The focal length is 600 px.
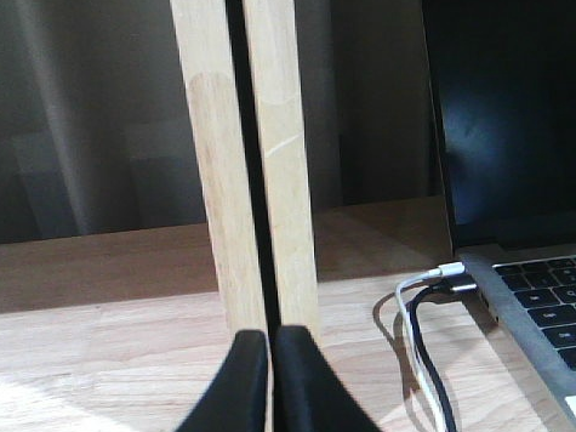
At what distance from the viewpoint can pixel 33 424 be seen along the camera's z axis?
0.343m

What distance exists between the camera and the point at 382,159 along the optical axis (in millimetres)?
619

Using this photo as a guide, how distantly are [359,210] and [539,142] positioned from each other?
0.554 feet

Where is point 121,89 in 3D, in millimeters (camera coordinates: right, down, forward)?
(-165, -126, 594)

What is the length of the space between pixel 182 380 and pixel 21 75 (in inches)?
14.69

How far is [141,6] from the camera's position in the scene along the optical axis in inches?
22.25

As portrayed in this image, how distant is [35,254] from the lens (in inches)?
21.58

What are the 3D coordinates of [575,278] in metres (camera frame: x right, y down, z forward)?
(0.189, 0.041, 0.403)

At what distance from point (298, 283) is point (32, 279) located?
0.378 metres

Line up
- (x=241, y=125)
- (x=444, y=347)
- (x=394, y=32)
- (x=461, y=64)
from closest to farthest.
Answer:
(x=241, y=125), (x=444, y=347), (x=461, y=64), (x=394, y=32)

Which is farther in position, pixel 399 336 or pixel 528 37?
pixel 528 37

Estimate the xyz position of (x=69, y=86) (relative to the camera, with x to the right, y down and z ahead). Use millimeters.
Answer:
(-214, -126, 584)

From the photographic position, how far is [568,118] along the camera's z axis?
45.5 centimetres

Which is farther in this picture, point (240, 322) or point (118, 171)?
point (118, 171)

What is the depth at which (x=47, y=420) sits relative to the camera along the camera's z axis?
34.5 cm

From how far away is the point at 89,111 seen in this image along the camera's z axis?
0.596 metres

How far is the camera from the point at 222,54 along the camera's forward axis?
17.2 cm

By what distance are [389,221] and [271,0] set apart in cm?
38.5

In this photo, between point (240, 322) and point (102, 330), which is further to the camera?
point (102, 330)

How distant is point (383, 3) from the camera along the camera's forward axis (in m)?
0.555

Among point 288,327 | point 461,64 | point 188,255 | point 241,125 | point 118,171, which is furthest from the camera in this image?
point 118,171

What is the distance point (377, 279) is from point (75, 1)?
37.7 cm

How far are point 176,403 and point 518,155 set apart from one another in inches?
11.85
